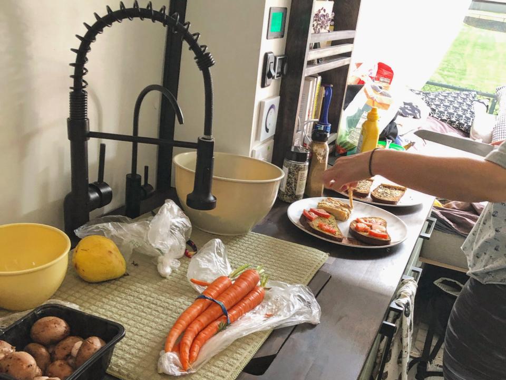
1. Across, is the plastic food package at column 253, row 321 bigger than 0.8 ft?
No.
2. I wonder which is bigger, the faucet handle lever at column 99, row 186 or the spice jar with seeds at column 317, row 163. Tell me briefly.
my pick is the spice jar with seeds
3. Say the depth of the white oval plate at column 356, row 212. [feet] A rough figure will do. Tell me briefly.
Maybe 5 ft.
